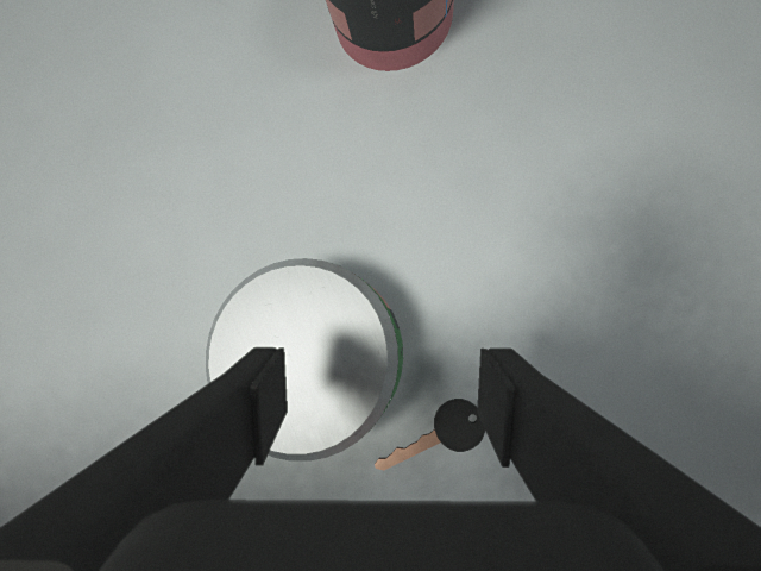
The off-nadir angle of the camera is 10 deg.
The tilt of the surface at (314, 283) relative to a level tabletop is 0 deg.
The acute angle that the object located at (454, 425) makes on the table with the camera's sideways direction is 36 deg.
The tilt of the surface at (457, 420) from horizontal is 0 deg.
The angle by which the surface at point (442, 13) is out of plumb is 1 deg.
